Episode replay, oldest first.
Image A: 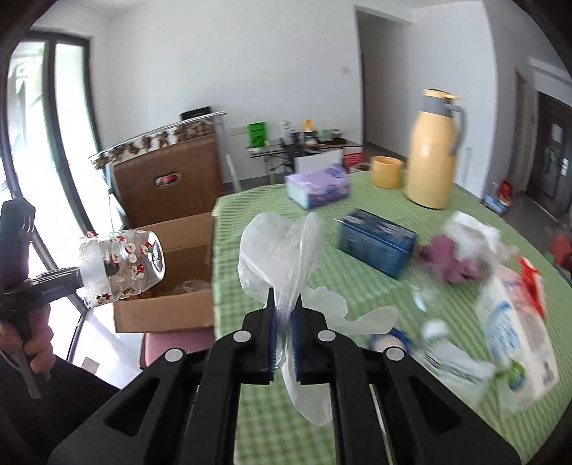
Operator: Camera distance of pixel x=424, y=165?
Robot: roughly 44.9cm
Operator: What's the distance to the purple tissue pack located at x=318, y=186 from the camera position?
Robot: roughly 49.6cm
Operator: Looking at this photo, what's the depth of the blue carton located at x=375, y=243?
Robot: roughly 32.0cm
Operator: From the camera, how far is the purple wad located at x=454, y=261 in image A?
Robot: roughly 25.8cm
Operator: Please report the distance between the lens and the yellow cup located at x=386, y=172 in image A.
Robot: roughly 57.3cm
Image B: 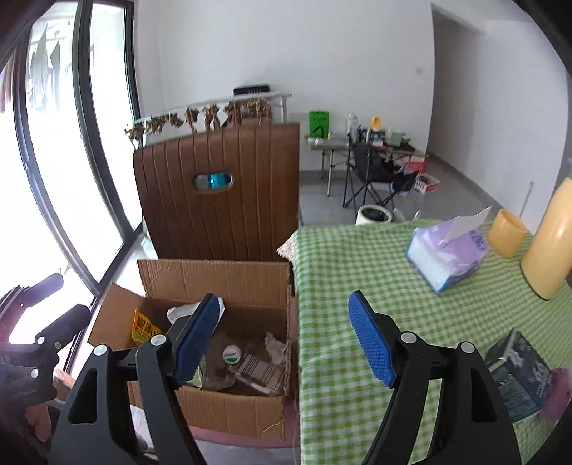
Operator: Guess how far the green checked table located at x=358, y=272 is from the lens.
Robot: roughly 32.1cm
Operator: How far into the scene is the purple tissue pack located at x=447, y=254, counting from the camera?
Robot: roughly 25.3cm
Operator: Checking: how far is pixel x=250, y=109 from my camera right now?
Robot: roughly 145.7cm
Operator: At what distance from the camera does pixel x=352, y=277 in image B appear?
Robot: roughly 31.3cm
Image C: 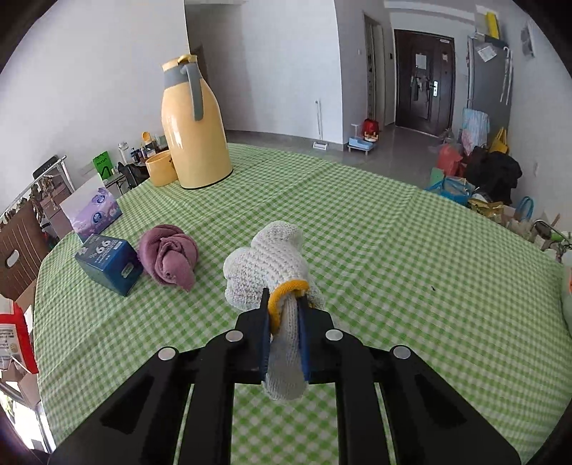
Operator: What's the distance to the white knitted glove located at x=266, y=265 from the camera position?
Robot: roughly 12.5cm
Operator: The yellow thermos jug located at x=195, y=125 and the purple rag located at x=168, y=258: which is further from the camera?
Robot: the yellow thermos jug
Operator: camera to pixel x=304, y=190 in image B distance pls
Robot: roughly 210.4cm
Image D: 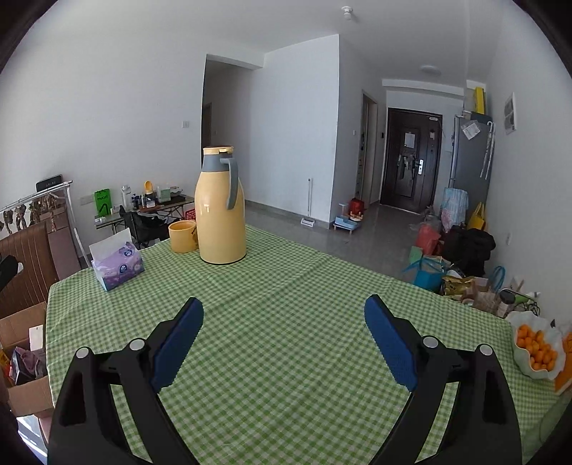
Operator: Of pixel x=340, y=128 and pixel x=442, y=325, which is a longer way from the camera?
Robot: pixel x=340, y=128
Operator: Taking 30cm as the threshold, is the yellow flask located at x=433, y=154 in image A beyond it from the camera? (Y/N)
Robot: Y
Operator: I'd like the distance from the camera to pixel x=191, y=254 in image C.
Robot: roughly 26.1cm
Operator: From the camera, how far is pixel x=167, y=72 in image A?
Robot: roughly 159.2cm
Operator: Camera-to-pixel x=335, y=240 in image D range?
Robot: roughly 260.5cm
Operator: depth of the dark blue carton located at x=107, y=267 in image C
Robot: roughly 22.5cm
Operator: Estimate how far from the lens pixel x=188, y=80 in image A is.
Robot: roughly 172.5cm
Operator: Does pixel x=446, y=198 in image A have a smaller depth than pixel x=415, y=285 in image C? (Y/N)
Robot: N
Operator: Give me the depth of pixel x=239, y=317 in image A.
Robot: roughly 28.9cm
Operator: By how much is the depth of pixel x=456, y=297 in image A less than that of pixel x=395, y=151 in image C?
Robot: 222.4cm
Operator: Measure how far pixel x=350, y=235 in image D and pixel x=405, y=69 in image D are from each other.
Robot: roughly 307.1cm
